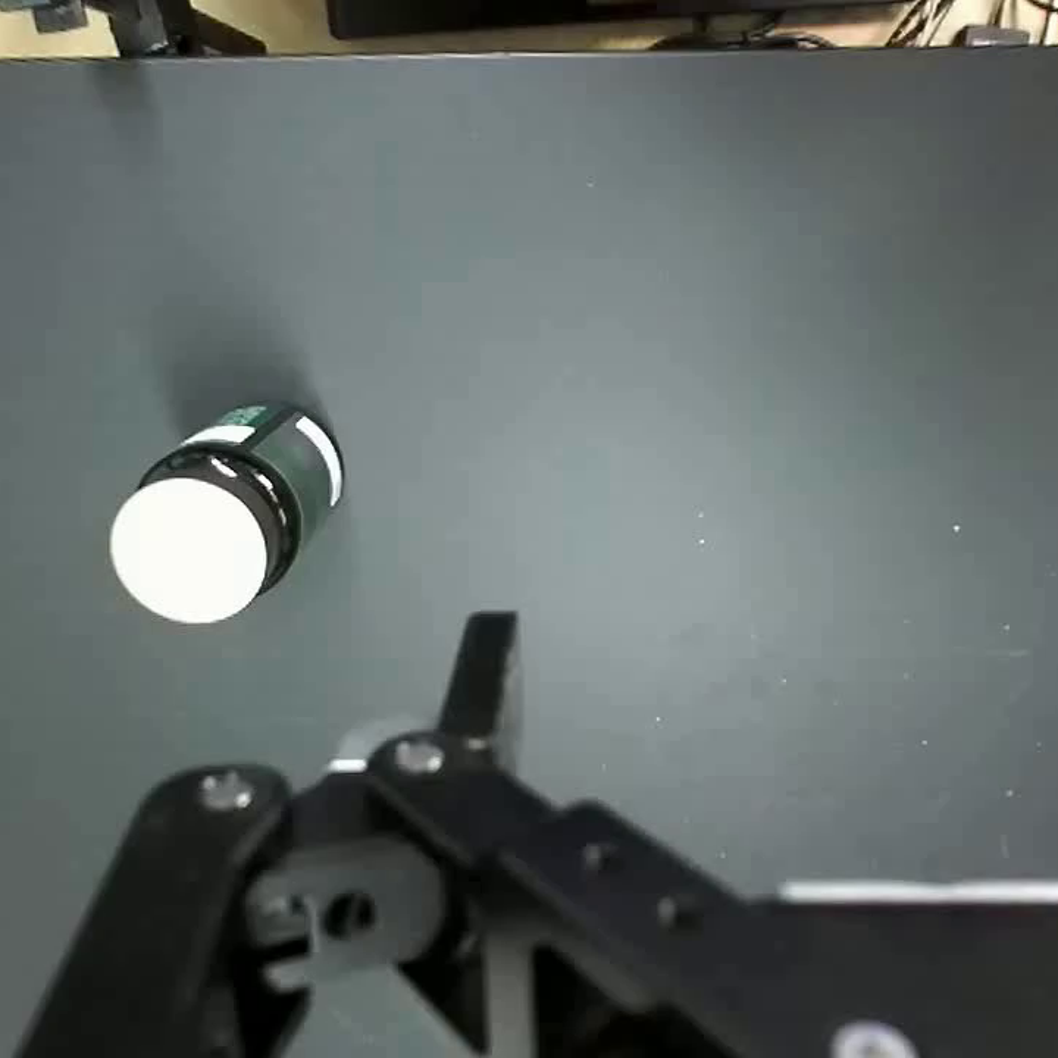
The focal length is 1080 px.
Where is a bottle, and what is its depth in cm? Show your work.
Position in the image: (256, 484)
Endpoints: (170, 452), (288, 569)
Span in pixels = √((288 − 170)² + (569 − 452)²) = 166 px
Actual span ≈ 6.0 cm
Distance from the camera = focal length × actual span / span in pixels = 1080 × 6.0 / 166 = 39.0 cm
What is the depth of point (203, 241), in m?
0.462
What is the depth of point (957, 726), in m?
0.548
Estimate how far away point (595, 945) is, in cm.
8.2
